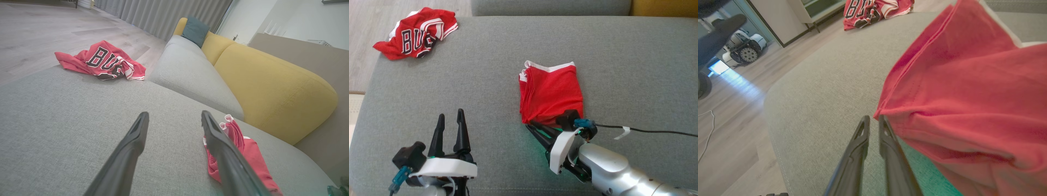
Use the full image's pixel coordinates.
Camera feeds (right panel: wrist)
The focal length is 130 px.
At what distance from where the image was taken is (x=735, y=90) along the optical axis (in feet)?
4.882

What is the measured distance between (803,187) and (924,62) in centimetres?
18.7

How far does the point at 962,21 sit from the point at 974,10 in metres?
0.017

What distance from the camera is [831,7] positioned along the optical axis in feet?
5.951

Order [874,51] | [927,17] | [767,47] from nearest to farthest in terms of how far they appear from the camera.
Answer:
[874,51], [927,17], [767,47]

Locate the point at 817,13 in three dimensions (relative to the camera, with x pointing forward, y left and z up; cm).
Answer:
(178.5, 75.5, 130.1)

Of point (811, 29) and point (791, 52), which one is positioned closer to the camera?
point (791, 52)

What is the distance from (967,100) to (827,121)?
169mm

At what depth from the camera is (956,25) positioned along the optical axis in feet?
0.328

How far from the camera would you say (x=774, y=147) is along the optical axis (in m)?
0.225

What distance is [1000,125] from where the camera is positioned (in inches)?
3.01

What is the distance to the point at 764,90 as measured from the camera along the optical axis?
3.980 ft

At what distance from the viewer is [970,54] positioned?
4.15 inches

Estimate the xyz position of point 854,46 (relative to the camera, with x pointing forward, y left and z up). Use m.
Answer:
(0.305, 0.040, 0.143)

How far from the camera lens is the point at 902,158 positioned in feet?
0.217

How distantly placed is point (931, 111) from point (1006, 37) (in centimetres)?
9.9

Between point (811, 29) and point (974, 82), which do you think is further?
point (811, 29)

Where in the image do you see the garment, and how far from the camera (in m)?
[965, 95], 0.095 m
